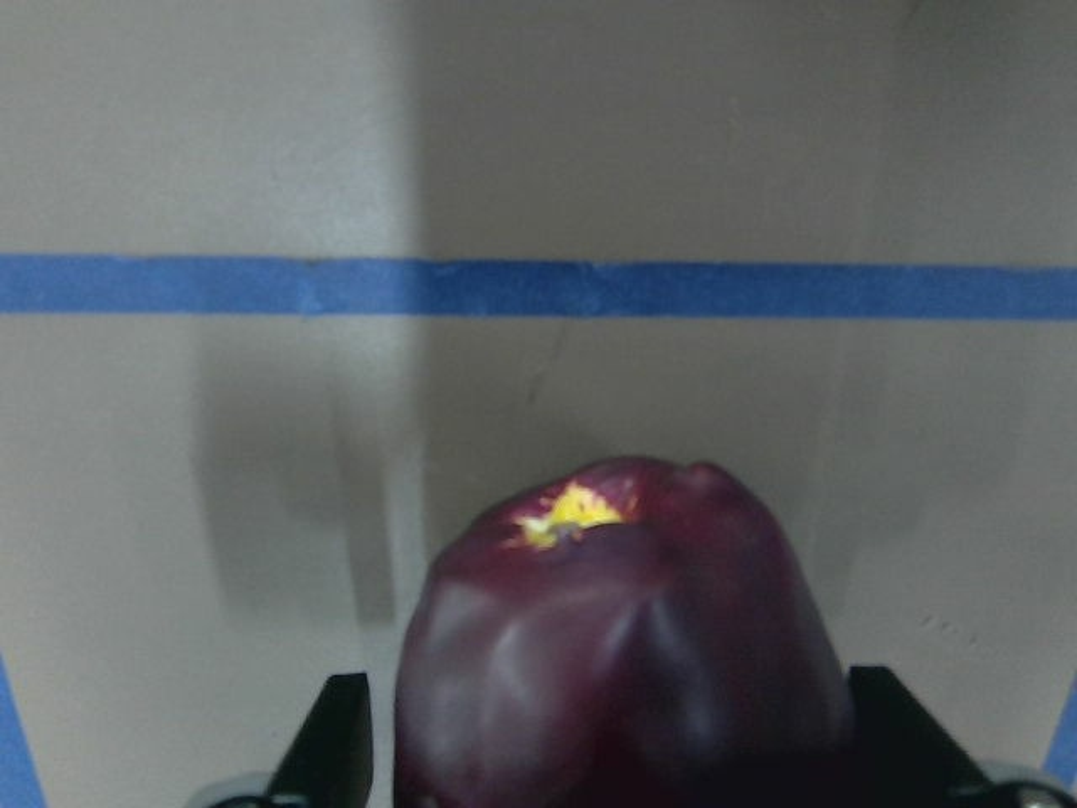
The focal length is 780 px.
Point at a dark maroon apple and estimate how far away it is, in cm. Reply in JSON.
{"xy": [618, 647], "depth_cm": 10.7}
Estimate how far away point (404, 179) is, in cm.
12.5
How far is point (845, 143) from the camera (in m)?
0.13
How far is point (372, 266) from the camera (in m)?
0.13
